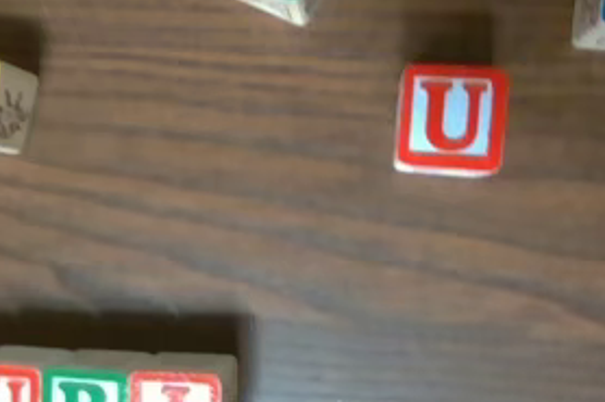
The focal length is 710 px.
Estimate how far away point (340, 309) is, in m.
0.244
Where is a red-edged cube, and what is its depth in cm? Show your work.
Position in the image: (453, 96)
Opposite edges: (448, 175), (455, 65)
Span in the image = √((455 − 448)² + (175 − 65)²) = 110 px
True span ≈ 3.2 cm
Distance = focal length × true span ÷ span in the image = 710 × 3.2 ÷ 110 = 20.7 cm
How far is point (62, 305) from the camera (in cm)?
26.2
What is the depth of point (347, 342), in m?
0.244
